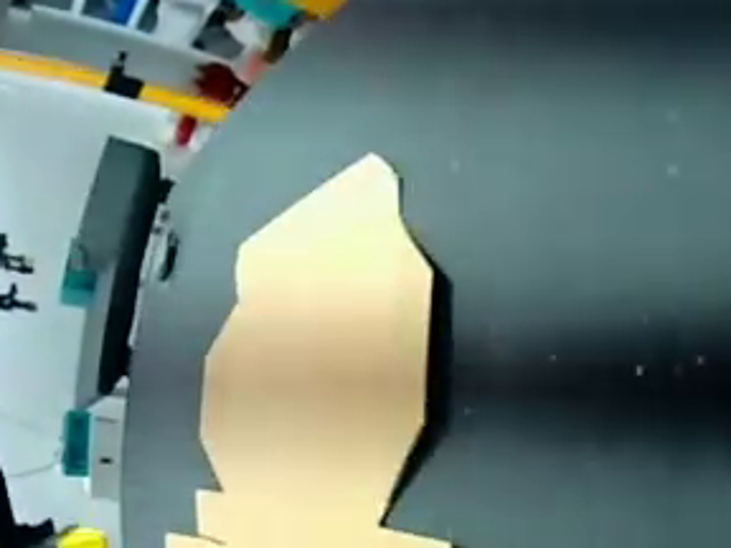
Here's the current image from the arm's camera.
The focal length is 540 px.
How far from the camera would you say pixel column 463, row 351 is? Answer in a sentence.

In camera coordinates, pixel column 463, row 351 has a depth of 19.4 cm.

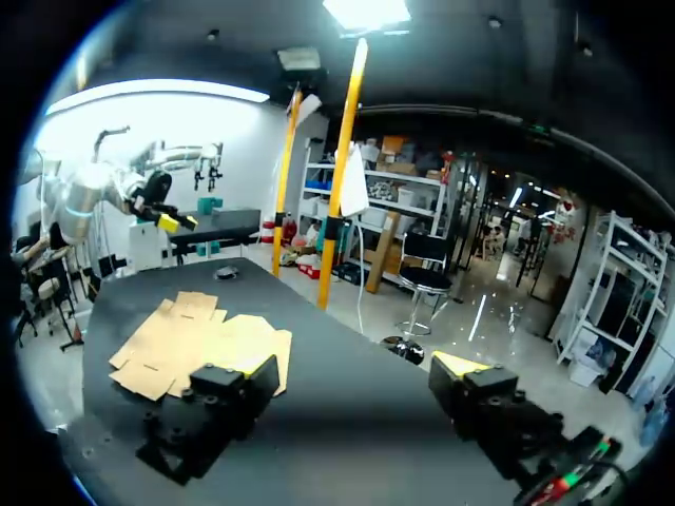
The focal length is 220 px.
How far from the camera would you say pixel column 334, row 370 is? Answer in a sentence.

In camera coordinates, pixel column 334, row 370 has a depth of 41.6 cm.

